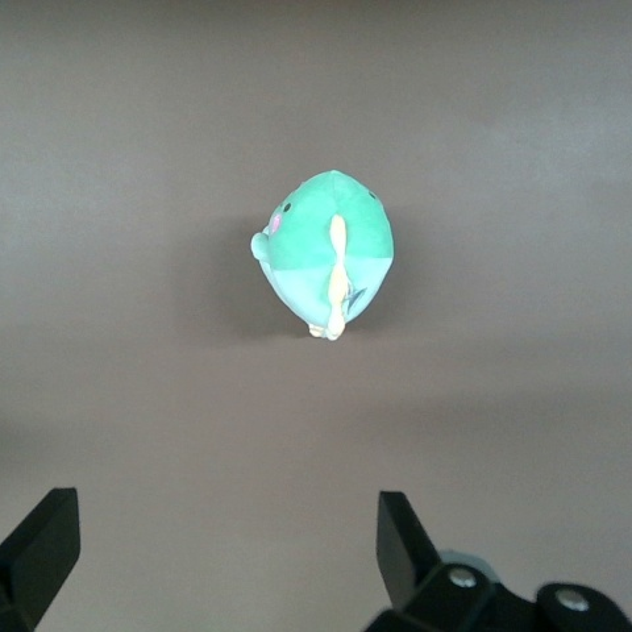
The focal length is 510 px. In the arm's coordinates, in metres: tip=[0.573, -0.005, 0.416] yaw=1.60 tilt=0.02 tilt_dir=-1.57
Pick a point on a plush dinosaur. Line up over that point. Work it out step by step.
Plush dinosaur: pixel (323, 249)
Where the gripper would land: (262, 328)
Offset right in the picture ≈ 0.051 m
Offset up in the picture ≈ 0.085 m
Picture right, in the arm's axes = (cos(yaw), sin(yaw)) = (cos(1.60), sin(1.60)) = (-0.029, 1.000)
Picture up, in the arm's axes = (-sin(yaw), cos(yaw)) = (-1.000, -0.029)
Move = offset right * picture right + offset up * picture up = 0.051 * (-0.029, 1.000) + 0.085 * (-1.000, -0.029) = (-0.086, 0.049) m
Goal = tip + move = (0.573, -0.005) + (-0.086, 0.049) = (0.487, 0.044) m
Length of the move = sqrt((-0.086)^2 + 0.049^2) = 0.099 m
Lined up to begin with (within 0.02 m)? 0.099 >= 0.02, so no
